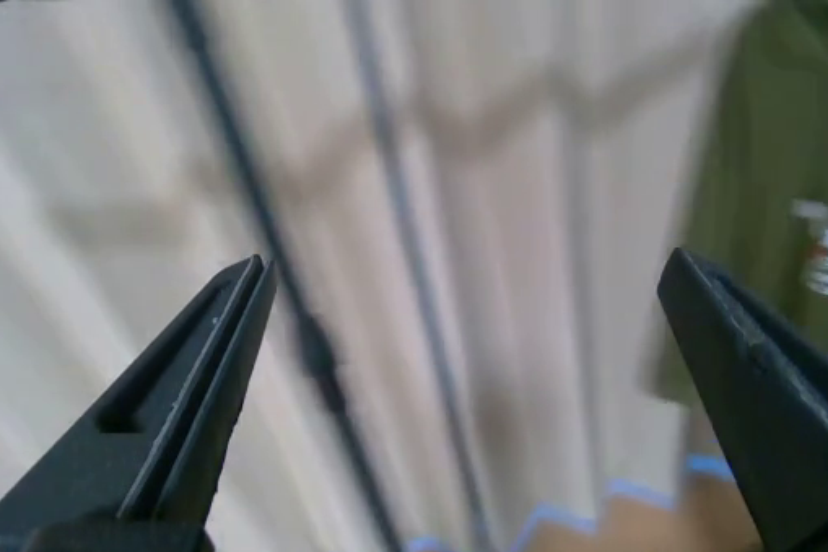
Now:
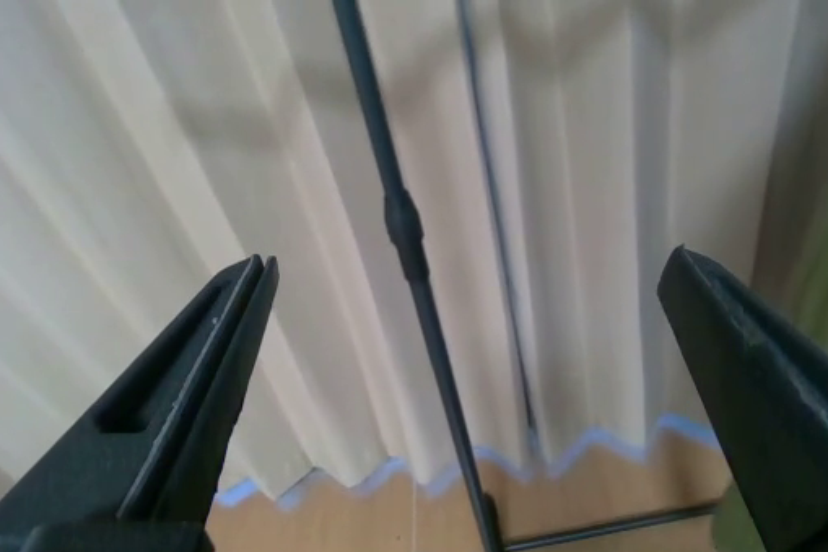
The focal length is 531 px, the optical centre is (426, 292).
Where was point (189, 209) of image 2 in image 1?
[73, 315]
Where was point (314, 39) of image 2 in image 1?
[211, 130]
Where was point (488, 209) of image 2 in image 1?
[415, 300]
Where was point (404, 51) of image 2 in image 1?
[312, 140]
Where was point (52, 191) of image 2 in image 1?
out of view
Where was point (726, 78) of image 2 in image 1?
[647, 160]
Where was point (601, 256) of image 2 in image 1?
[536, 337]
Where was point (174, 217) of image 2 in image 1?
[56, 324]
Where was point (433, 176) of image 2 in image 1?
[353, 267]
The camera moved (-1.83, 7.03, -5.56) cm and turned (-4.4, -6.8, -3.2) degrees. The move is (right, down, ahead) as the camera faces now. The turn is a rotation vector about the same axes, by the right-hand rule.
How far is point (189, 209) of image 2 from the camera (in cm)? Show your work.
Match in image 1: (73, 315)
Lens distortion: small
Corrected for the turn = (73, 315) rotated by (4.4, 6.8, 3.2) degrees = (158, 257)
Disparity in y = 257 - 209 = 48 px
Pixels from centre = 257 - 292 = -35 px
Depth = (focal length × move down - pixels from centre × move ahead) / disparity = (531 × 7.03 - (-35) × (-5.56)) / 48 = (3732.93 - 194.6) / 48 = 3538.33 / 48 = 73.7 cm
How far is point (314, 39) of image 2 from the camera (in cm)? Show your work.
Match in image 1: (211, 130)
Lens distortion: small
Corrected for the turn = (211, 130) rotated by (4.4, 6.8, 3.2) degrees = (287, 82)
Disparity in y = 82 - 39 = 43 px
Pixels from centre = 82 - 292 = -210 px
Depth = (focal length × move down - pixels from centre × move ahead) / disparity = (531 × 7.03 - (-210) × (-5.56)) / 43 = (3732.93 - 1167.6) / 43 = 2565.33 / 43 = 59.7 cm
